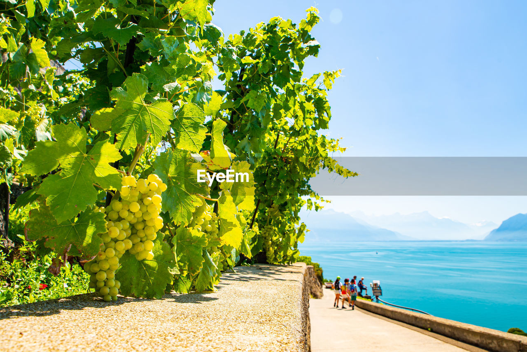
- object width the large vine leaf seen at (73, 170) (cm): 14.7
- width of the bunch of green grapes seen at (127, 231) (cm): 10.7
- the bunch of green grapes seen at (127, 231) measured length (cm): 21.4
